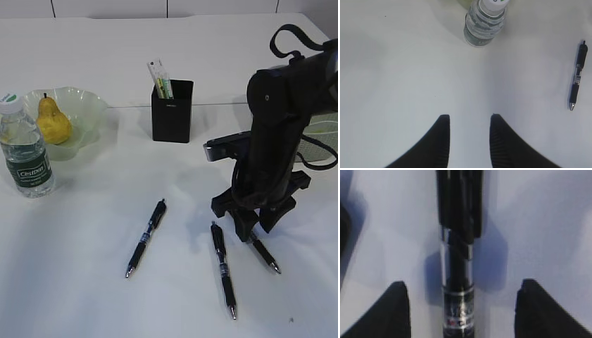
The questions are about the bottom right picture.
What is the two-direction offset between the gripper axis and the pen at pixel 457,236?
A: 0.1 centimeters to the left / 2.1 centimeters up
B: 0.1 centimeters to the left / 2.1 centimeters down
A
